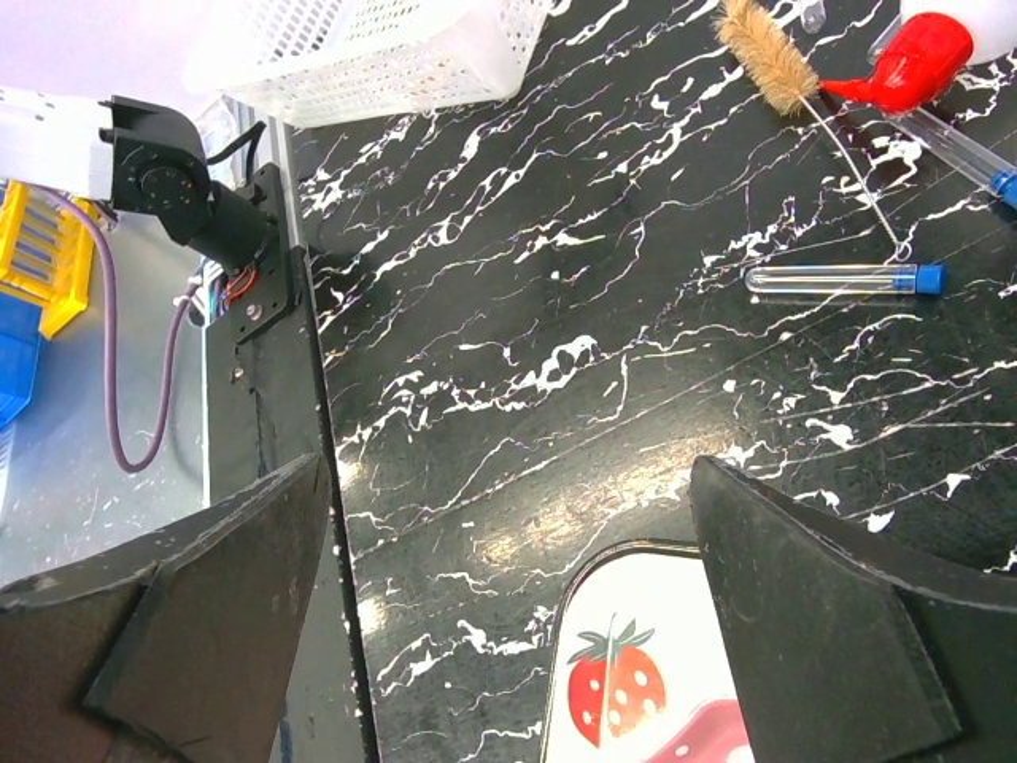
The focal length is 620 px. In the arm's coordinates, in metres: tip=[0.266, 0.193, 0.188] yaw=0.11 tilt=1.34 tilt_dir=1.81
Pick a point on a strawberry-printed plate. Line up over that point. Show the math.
Strawberry-printed plate: at (641, 674)
Where the gripper would land: (685, 566)
Offset right in the image ≈ -0.028 m
Offset up in the image ≈ -0.045 m
Image right, in the arm's axes = (cos(yaw), sin(yaw)) = (cos(0.11), sin(0.11)) = (0.994, 0.110)
Image up, in the arm's axes = (-sin(yaw), cos(yaw)) = (-0.110, 0.994)
Move = offset right * image right + offset up * image up = -0.028 * (0.994, 0.110) + (-0.045) * (-0.110, 0.994) = (-0.023, -0.048) m
Goal = tip + move = (0.266, 0.193) + (-0.023, -0.048) = (0.243, 0.145) m
Length of the move = sqrt((-0.023)^2 + (-0.048)^2) = 0.053 m
Already lined up (within 0.02 m)? 0.053 >= 0.02, so no
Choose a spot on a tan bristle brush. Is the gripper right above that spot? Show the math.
Tan bristle brush: at (760, 46)
Where the gripper would land: (685, 566)
Offset right in the image ≈ 0.082 m
Offset up in the image ≈ 0.285 m
Image right, in the arm's axes = (cos(yaw), sin(yaw)) = (cos(0.11), sin(0.11)) = (0.994, 0.110)
Image up, in the arm's axes = (-sin(yaw), cos(yaw)) = (-0.110, 0.994)
Move = offset right * image right + offset up * image up = 0.082 * (0.994, 0.110) + 0.285 * (-0.110, 0.994) = (0.050, 0.292) m
Goal = tip + move = (0.266, 0.193) + (0.050, 0.292) = (0.316, 0.485) m
Length of the move = sqrt(0.050^2 + 0.292^2) = 0.296 m
Lined up (within 0.02 m)? 0.296 >= 0.02, so no
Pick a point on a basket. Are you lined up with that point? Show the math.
Basket: at (309, 62)
Where the gripper would land: (685, 566)
Offset right in the image ≈ -0.205 m
Offset up in the image ≈ 0.359 m
Image right, in the arm's axes = (cos(yaw), sin(yaw)) = (cos(0.11), sin(0.11)) = (0.994, 0.110)
Image up, in the arm's axes = (-sin(yaw), cos(yaw)) = (-0.110, 0.994)
Move = offset right * image right + offset up * image up = -0.205 * (0.994, 0.110) + 0.359 * (-0.110, 0.994) = (-0.243, 0.334) m
Goal = tip + move = (0.266, 0.193) + (-0.243, 0.334) = (0.023, 0.527) m
Length of the move = sqrt((-0.243)^2 + 0.334^2) = 0.413 m
Lined up (within 0.02 m)? 0.413 >= 0.02, so no
